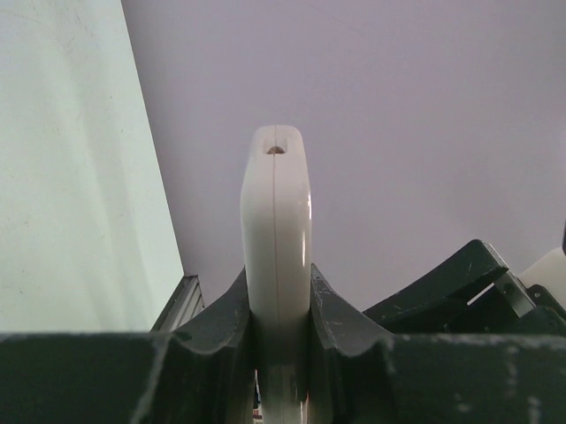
Q: In terms of distance to the camera, which is greater: the remote at (275, 212) or the surface at (141, 147)?
A: The surface at (141, 147) is the more distant one.
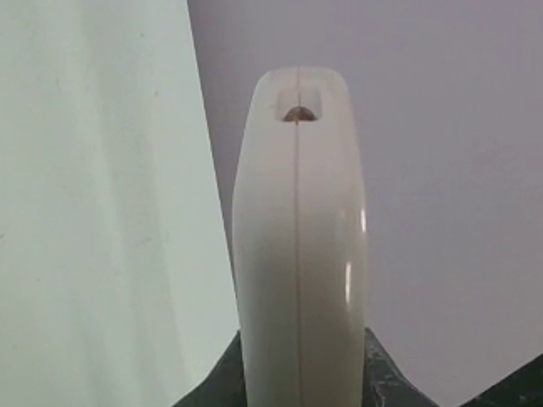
Q: In terms of distance to the camera, which is greater: the remote control at (299, 332) or the surface at (49, 137)?
A: The surface at (49, 137) is the more distant one.
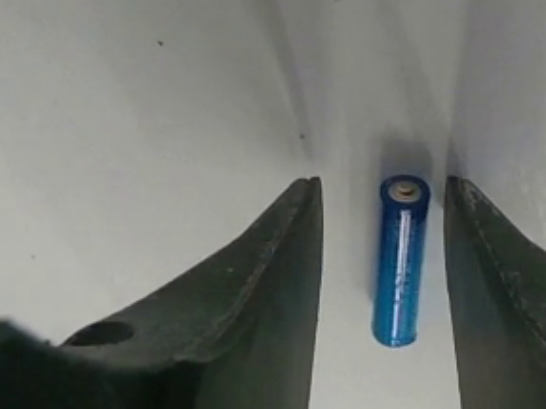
Q: In terms of distance to the camera, which is greater: the surface at (385, 408) or the blue battery at (402, 261)?
A: The surface at (385, 408) is the more distant one.
